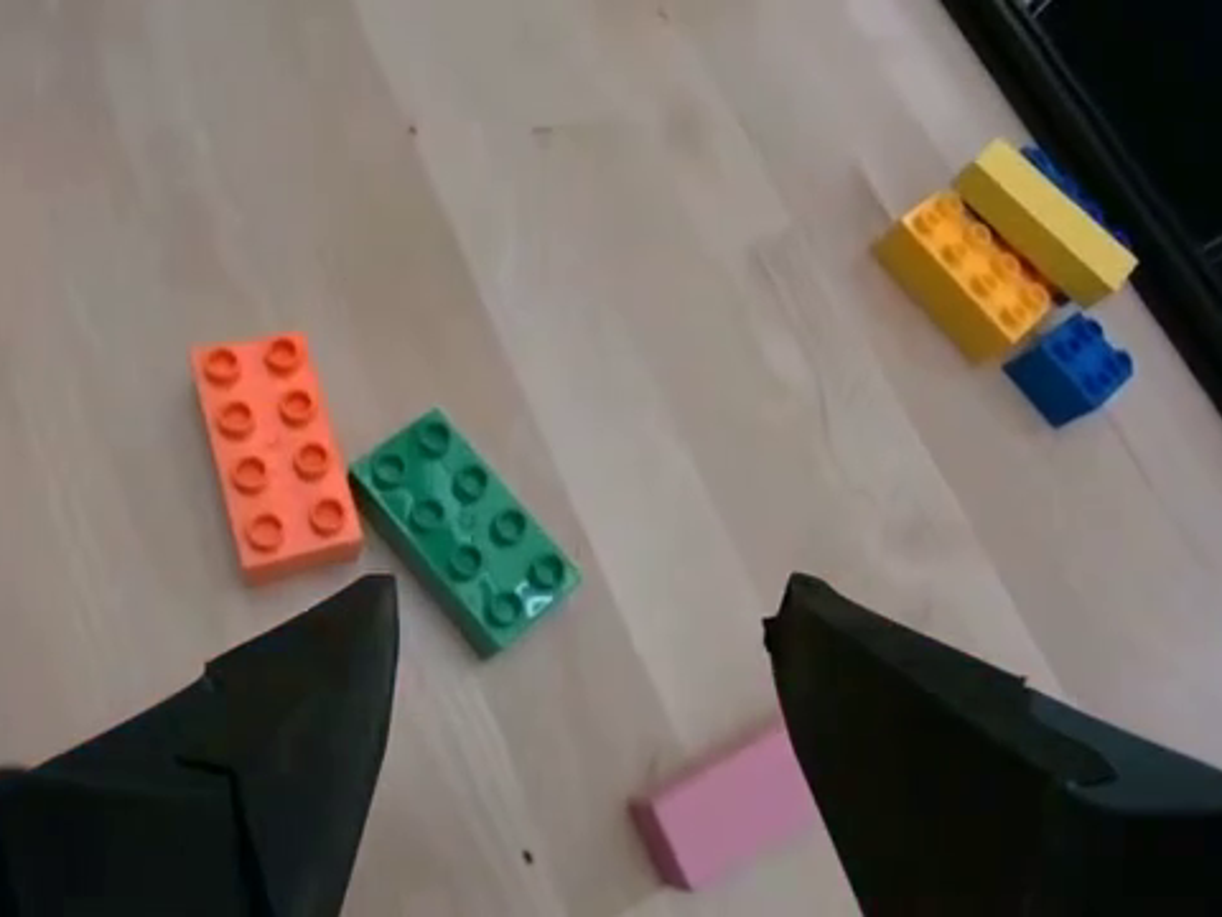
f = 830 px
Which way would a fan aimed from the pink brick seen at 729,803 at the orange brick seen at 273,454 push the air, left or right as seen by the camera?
left
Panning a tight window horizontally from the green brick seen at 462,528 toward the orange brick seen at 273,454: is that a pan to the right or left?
left
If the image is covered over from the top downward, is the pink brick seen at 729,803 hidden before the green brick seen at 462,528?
no
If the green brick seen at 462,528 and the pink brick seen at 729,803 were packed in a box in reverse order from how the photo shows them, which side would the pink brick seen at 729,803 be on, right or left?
left
